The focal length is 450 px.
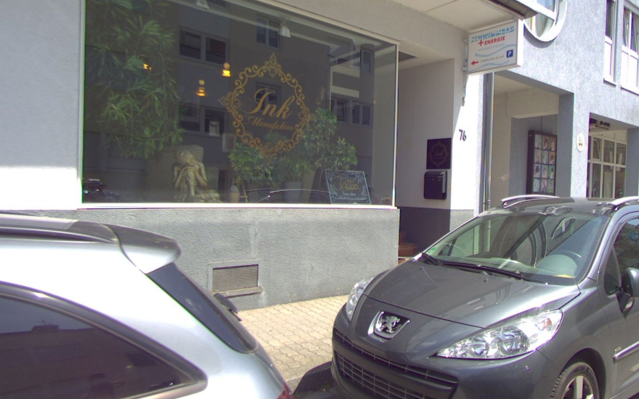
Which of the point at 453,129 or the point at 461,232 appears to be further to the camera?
the point at 453,129

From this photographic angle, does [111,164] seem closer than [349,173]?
Yes

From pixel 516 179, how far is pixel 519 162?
0.46 metres

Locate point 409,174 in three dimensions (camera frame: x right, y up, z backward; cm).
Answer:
(162, 44, -796)

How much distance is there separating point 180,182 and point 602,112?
398 inches

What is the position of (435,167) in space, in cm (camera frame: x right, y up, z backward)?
(196, 51, -749)

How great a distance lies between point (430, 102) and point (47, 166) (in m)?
5.61

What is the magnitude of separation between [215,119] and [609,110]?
9439 millimetres

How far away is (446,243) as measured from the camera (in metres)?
3.79

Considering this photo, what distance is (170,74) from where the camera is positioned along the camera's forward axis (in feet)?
16.1

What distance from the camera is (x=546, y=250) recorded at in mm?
4072

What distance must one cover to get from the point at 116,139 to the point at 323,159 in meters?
2.54

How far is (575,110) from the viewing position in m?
9.73

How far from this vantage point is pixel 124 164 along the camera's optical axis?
455cm

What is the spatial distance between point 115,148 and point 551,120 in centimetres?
1162

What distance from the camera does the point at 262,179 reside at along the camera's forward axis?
580 cm

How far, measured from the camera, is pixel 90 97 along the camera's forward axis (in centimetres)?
462

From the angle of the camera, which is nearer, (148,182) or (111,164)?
(111,164)

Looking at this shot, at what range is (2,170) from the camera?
157 inches

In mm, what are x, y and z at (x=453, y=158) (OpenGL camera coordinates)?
(2194, 649, -7274)

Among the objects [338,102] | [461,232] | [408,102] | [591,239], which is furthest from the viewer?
[338,102]

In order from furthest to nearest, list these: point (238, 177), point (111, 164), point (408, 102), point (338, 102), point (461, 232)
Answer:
1. point (338, 102)
2. point (408, 102)
3. point (238, 177)
4. point (111, 164)
5. point (461, 232)

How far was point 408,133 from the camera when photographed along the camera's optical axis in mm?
7959
